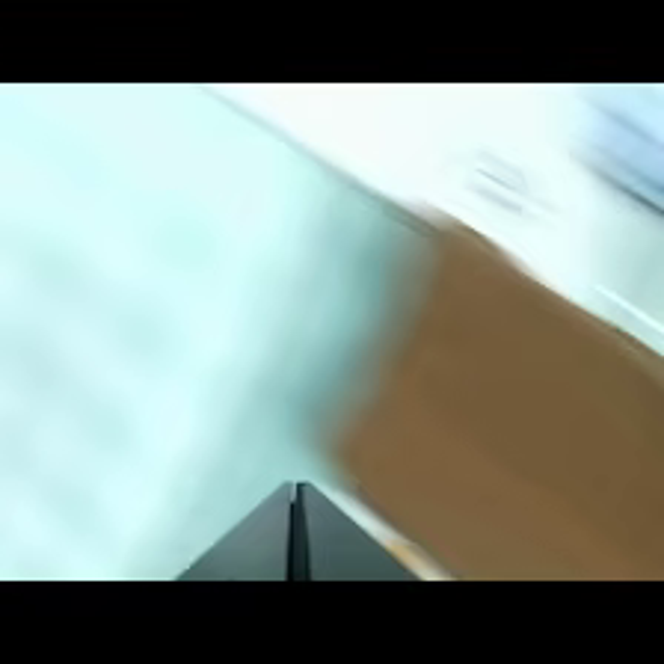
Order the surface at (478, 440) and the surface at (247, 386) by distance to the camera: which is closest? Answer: surface at (478, 440)
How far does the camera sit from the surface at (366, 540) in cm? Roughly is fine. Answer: 15
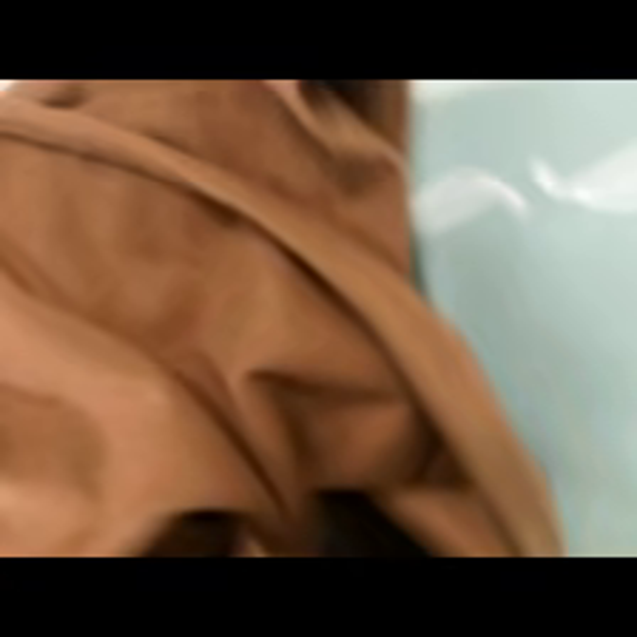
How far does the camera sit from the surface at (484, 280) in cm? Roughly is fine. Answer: 14
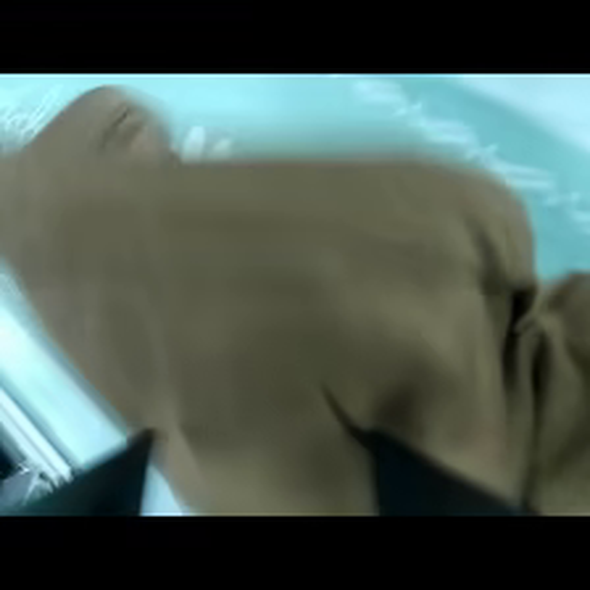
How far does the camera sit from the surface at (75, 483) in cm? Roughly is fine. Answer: 15
